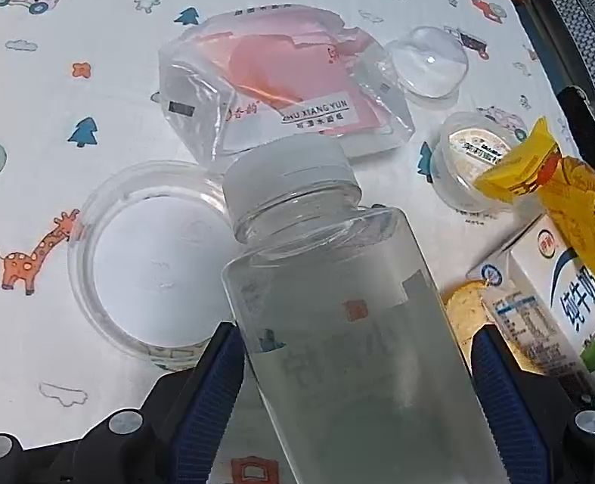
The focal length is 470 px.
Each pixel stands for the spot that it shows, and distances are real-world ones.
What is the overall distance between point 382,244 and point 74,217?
0.519 ft

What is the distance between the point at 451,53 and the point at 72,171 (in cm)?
26.0

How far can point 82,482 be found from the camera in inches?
2.52

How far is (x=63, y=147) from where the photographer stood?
0.711 feet

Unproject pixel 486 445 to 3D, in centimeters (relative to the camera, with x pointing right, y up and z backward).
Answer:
(4.6, -5.3, -10.3)

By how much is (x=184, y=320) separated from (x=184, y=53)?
12.6 centimetres

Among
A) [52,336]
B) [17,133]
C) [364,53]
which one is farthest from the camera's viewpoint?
[364,53]

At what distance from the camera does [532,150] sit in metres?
0.244

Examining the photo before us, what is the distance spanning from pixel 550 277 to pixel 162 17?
0.286 metres

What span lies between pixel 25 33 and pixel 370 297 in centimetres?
26.2

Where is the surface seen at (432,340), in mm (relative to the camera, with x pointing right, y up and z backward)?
(33, -25, -112)

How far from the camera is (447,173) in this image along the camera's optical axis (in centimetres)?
26.7

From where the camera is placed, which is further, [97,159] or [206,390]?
[97,159]

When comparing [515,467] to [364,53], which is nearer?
[515,467]

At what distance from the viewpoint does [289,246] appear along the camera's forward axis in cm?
11.9

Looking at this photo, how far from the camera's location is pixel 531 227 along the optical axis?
9.61 inches

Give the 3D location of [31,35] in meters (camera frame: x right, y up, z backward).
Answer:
(-0.168, 0.122, -0.232)

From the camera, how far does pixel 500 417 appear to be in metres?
0.090

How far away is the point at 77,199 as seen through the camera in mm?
210

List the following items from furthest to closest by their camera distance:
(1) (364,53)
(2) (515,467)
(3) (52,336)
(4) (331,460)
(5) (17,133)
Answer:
(1) (364,53)
(5) (17,133)
(3) (52,336)
(4) (331,460)
(2) (515,467)

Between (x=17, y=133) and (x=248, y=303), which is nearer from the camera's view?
(x=248, y=303)

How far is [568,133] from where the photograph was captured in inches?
14.56

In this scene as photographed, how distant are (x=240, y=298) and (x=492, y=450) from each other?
77 mm
